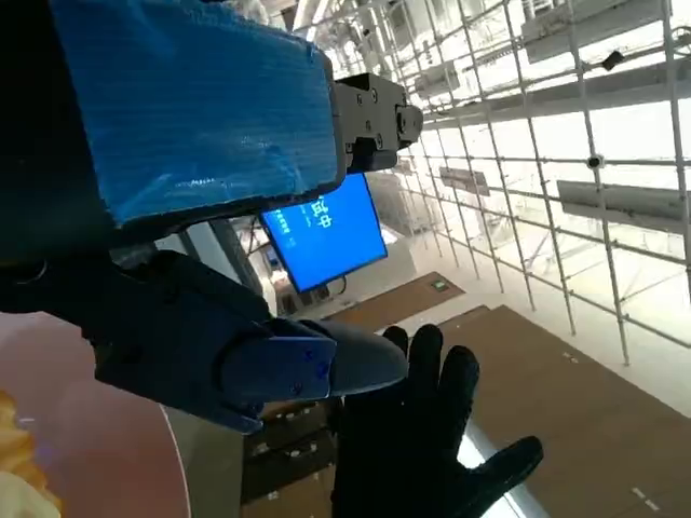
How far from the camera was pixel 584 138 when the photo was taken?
2702mm

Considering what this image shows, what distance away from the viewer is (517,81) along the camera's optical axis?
10.062 feet

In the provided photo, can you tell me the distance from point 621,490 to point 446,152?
334.0 centimetres

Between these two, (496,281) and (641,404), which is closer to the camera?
(641,404)

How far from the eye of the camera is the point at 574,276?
3337 millimetres

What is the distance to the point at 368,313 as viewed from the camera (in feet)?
14.142

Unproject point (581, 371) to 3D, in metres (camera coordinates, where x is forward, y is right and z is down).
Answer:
(2.616, 1.478, 0.686)

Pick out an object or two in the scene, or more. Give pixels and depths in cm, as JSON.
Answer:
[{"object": "bowl", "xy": [97, 433], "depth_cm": 29.0}]

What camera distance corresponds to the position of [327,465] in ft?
8.337

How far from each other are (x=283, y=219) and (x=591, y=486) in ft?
6.148

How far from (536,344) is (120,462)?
10.242ft

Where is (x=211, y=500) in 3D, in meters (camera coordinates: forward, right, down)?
(2.198, -0.696, 1.249)

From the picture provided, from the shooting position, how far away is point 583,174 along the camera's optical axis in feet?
9.302

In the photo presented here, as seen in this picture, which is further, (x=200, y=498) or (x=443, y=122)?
(x=443, y=122)

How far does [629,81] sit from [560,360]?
169.9 cm

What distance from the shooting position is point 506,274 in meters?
4.071

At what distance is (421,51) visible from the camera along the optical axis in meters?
3.975
